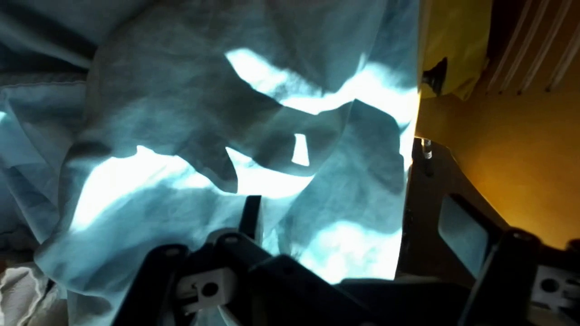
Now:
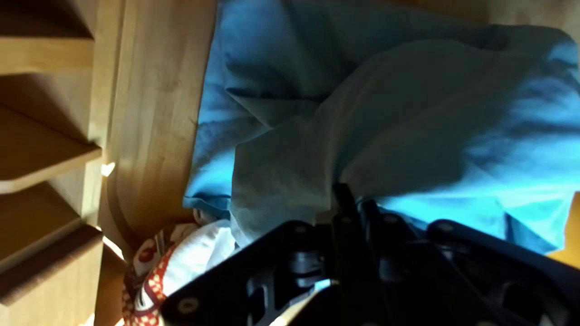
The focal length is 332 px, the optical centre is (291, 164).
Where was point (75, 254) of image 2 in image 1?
out of view
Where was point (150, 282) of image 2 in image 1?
out of view
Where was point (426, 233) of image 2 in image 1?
on the gripper
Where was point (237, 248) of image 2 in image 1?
[54, 288]
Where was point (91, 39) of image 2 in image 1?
out of view
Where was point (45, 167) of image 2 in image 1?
out of view
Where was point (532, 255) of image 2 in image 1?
on the gripper
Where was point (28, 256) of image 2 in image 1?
out of view
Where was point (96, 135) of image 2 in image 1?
out of view
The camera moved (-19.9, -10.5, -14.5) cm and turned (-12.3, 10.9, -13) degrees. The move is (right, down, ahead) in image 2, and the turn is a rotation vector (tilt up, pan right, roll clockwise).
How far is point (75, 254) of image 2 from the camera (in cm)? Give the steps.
Match in image 1: out of view, so can't triangulate
Depth by eye ≈ 25.7 cm
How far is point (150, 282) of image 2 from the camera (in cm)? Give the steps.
Match in image 1: out of view, so can't triangulate
Depth by eye ≈ 39.0 cm
